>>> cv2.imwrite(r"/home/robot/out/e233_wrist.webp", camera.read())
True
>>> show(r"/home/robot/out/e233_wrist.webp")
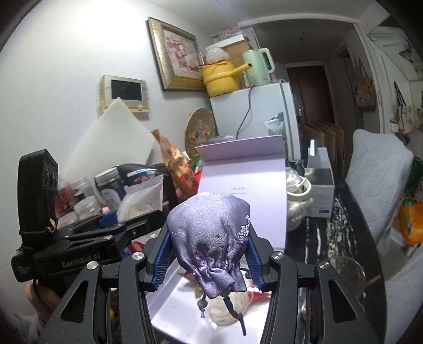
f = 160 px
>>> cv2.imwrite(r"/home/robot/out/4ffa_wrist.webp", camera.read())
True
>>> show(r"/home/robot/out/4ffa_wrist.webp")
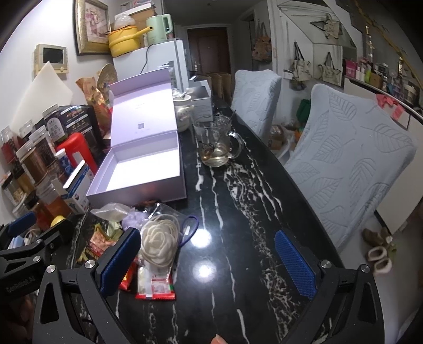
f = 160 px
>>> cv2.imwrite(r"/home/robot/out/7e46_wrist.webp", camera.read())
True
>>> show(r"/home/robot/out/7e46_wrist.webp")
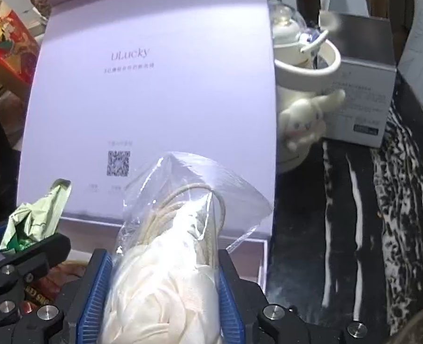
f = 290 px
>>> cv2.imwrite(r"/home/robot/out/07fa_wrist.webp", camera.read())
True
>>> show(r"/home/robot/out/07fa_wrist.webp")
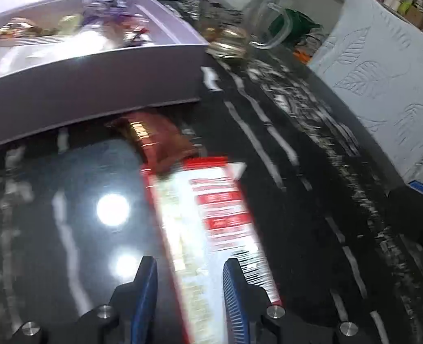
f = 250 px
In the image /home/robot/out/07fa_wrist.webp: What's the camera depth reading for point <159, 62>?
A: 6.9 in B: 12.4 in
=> A
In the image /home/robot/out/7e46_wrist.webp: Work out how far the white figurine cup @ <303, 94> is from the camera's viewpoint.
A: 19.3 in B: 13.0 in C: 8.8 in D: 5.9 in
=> C
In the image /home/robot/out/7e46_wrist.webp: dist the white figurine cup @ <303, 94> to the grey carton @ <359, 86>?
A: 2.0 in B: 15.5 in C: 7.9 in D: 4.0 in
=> D
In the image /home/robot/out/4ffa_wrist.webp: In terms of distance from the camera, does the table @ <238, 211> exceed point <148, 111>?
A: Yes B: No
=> B
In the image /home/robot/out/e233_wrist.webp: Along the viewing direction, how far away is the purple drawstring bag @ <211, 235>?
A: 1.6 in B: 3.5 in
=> B
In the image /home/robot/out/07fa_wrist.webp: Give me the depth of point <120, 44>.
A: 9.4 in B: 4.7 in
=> A
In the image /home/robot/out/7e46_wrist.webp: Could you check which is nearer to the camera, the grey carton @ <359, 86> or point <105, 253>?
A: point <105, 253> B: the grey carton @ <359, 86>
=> A
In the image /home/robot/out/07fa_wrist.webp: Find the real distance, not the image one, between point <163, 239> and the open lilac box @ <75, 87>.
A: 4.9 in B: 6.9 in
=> A
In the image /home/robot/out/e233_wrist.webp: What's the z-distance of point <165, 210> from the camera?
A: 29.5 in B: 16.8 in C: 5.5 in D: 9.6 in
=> B
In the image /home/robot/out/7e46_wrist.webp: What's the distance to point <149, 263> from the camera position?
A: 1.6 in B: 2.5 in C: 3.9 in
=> C
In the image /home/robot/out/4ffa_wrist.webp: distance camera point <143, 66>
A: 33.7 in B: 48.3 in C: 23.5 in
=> A
